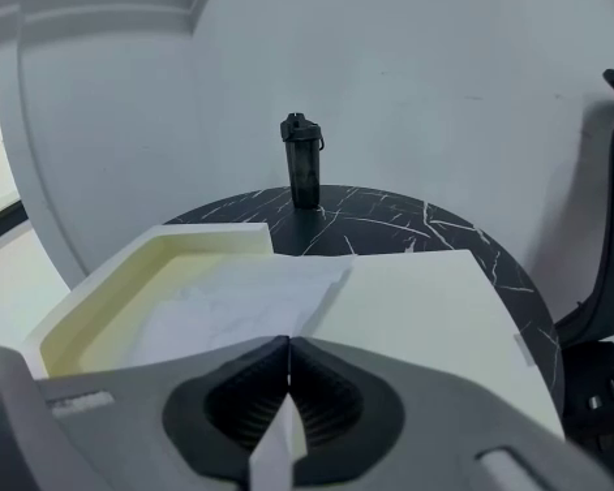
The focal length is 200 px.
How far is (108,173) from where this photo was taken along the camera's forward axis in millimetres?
639

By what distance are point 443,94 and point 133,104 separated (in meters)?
1.313

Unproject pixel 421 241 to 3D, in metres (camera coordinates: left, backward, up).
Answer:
(-0.203, -0.328, 0.006)

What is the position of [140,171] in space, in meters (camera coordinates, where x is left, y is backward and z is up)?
(0.858, -0.771, 0.389)

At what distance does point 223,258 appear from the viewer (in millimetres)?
301

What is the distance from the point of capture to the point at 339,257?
305 mm

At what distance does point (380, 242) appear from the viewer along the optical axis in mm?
332

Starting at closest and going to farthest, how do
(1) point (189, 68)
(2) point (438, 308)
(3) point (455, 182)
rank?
(2) point (438, 308) < (3) point (455, 182) < (1) point (189, 68)

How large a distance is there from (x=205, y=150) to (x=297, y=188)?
97.6cm

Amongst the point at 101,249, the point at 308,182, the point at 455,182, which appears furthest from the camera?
the point at 101,249

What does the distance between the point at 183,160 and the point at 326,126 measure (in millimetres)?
848

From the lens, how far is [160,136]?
0.807m

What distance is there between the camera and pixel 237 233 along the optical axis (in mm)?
273

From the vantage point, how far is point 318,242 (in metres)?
0.344

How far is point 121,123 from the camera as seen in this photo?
61.2 cm

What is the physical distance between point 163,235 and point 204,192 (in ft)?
3.363

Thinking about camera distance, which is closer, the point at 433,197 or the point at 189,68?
the point at 433,197

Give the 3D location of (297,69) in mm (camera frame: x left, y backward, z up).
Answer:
(17, -615, 690)

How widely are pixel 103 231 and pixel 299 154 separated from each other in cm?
103.7

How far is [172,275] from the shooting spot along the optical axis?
0.897 feet

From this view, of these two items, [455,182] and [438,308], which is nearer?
[438,308]

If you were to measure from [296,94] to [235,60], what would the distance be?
0.419 m

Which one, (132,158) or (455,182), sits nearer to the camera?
(455,182)
